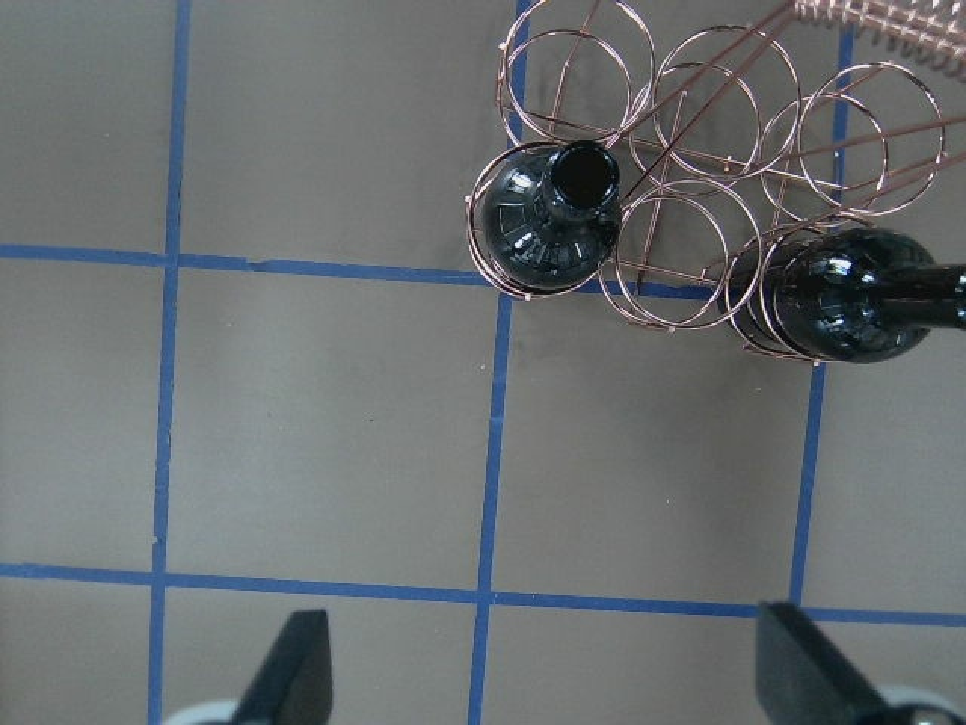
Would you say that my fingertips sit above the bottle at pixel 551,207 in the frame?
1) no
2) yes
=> 1) no
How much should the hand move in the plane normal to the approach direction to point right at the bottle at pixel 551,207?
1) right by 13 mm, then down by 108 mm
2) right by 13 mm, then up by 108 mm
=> 2) right by 13 mm, then up by 108 mm
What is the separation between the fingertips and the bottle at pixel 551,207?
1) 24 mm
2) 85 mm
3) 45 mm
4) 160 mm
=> 4) 160 mm
